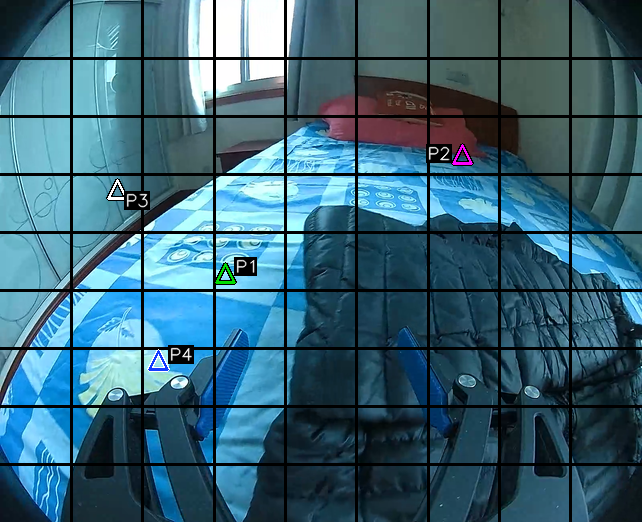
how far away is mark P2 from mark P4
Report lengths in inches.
51.3in

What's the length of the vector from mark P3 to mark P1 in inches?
73.5in

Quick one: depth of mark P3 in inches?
51.4in

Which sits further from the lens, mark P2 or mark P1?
Mark P2

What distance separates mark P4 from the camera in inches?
7.0in

